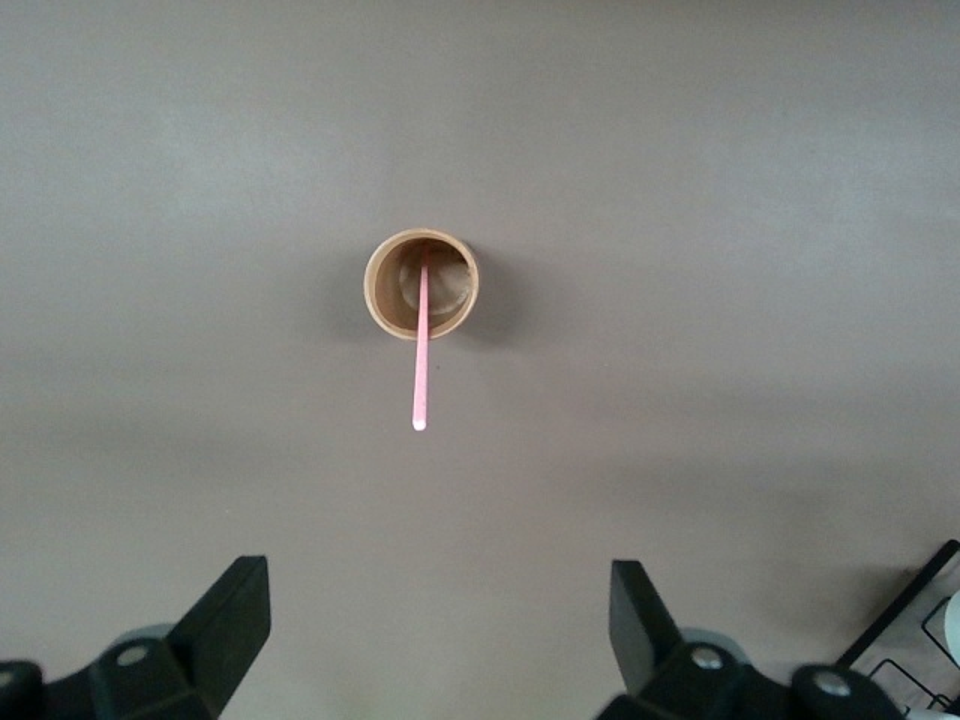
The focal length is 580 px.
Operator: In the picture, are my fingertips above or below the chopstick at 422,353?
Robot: below
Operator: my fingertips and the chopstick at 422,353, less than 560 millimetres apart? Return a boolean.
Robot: true
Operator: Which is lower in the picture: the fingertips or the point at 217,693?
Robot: the point at 217,693
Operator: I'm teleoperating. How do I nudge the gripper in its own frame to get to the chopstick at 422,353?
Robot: 29 millimetres to the left, 39 millimetres up, 236 millimetres forward
